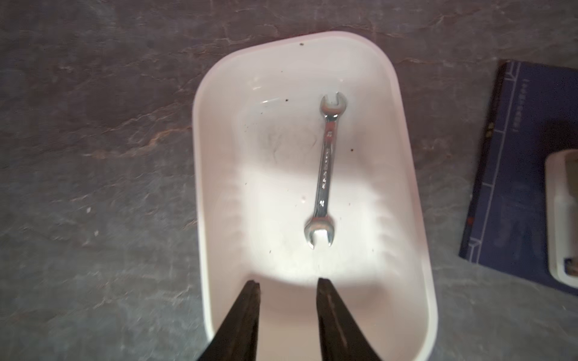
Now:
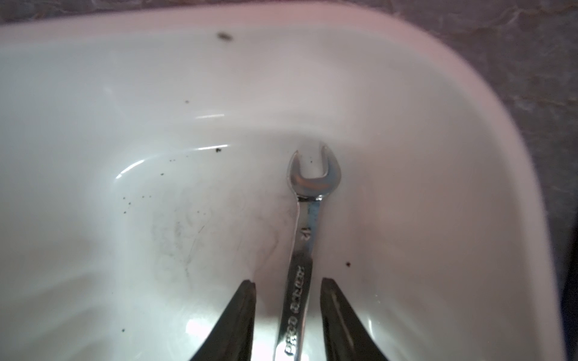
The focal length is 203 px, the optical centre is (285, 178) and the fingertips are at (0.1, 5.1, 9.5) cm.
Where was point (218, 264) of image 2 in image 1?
[288, 152]
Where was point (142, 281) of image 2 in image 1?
[253, 160]
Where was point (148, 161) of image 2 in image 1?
[255, 106]
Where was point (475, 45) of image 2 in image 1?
[418, 37]
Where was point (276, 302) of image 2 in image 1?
[316, 167]
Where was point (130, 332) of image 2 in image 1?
[248, 184]
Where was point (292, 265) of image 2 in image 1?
[323, 150]
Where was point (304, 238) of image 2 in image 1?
[329, 135]
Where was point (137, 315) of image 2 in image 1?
[252, 175]
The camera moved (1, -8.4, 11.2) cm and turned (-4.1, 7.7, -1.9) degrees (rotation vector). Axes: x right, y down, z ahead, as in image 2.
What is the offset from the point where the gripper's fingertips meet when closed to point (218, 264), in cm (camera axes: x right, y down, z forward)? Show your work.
In image 1: (288, 152)
Lens distortion: small
With the camera's turn undone = (288, 152) rotated by (4.1, -7.7, 1.9) degrees = (262, 136)
Parallax in y = 136 − 264 = -128 px
Pixels from centre = 136 − 178 = -42 px
Depth = (focal length × move down − pixels from centre × move ahead) ÷ parallax = (203 × (-8.4) − (-42) × 11.2) ÷ (-128) = (-1705.2 − (-470.4)) ÷ (-128) = -1234.8 ÷ (-128) = 9.6 cm
Right of the camera ≈ -3.2 cm
Down from the camera ≈ 3.8 cm
Offset = (right, down, depth) − fingertips = (-3.2, 3.8, 9.6) − (0.1, 5.1, 9.5) = (-3.3, -1.3, 0.1) cm
Between the fingers? maybe
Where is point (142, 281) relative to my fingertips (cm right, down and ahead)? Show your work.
In image 1: (253, 160)
Lens distortion: small
With the camera's turn undone = (253, 160) rotated by (4.1, -7.7, 1.9) degrees = (225, 143)
Parallax in y = 143 − 281 = -138 px
Pixels from centre = 143 − 178 = -35 px
Depth = (focal length × move down − pixels from centre × move ahead) ÷ parallax = (203 × (-8.4) − (-35) × 11.2) ÷ (-138) = (-1705.2 − (-392)) ÷ (-138) = -1313.2 ÷ (-138) = 9.5 cm
Right of the camera ≈ -6.8 cm
Down from the camera ≈ 4.5 cm
Offset = (right, down, depth) − fingertips = (-6.8, 4.5, 9.5) − (0.1, 5.1, 9.5) = (-6.9, -0.6, 0.0) cm
Between the fingers? no
